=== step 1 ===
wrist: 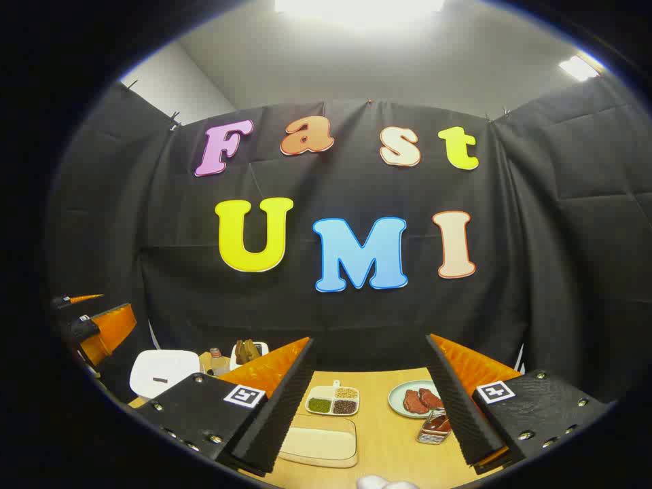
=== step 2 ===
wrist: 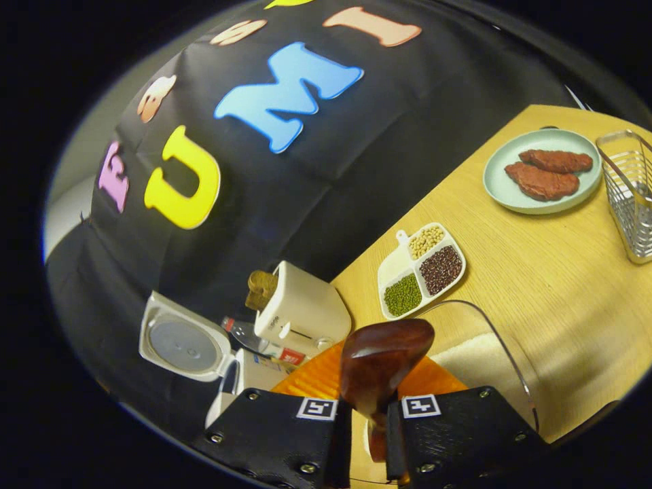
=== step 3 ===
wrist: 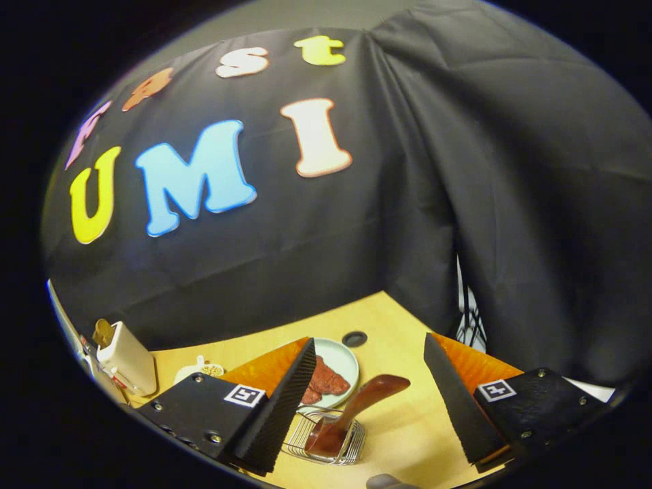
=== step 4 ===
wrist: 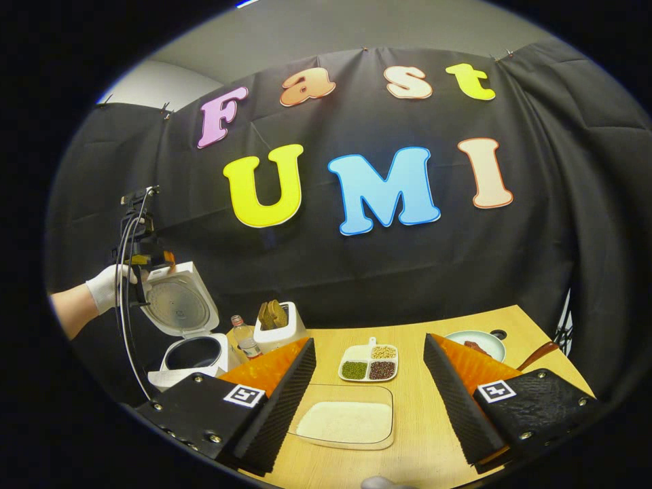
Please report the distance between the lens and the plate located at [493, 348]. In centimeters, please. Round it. Roughly 39 cm.
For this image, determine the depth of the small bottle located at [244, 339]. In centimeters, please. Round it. Roughly 52 cm.
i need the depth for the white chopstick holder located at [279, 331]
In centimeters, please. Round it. Roughly 51 cm.
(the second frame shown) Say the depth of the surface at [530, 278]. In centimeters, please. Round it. Roughly 16 cm.
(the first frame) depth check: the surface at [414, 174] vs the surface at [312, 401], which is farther The surface at [414, 174].
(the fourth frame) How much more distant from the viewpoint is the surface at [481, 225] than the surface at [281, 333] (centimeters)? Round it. Roughly 15 cm.
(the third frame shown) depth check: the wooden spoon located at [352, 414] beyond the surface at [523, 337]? Nope.
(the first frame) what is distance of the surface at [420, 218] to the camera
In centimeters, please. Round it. Roughly 83 cm.
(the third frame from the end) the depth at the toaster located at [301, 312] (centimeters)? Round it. Roughly 34 cm.
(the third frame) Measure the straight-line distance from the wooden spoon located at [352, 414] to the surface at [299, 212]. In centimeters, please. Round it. Roughly 57 cm.
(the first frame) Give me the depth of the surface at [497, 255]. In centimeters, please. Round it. Roughly 78 cm.
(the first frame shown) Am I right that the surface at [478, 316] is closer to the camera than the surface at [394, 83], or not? Yep.
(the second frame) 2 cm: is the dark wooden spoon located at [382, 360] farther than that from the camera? Yep.
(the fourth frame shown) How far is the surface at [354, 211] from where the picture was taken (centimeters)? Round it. Roughly 72 cm.
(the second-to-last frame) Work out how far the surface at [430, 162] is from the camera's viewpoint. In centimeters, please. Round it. Roughly 62 cm.
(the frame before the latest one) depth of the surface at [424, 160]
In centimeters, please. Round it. Roughly 63 cm.
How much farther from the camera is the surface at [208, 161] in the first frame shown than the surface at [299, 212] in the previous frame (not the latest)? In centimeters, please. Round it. 27 cm.
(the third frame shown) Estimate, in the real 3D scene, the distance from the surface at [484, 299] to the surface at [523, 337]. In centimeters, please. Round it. Roughly 19 cm.
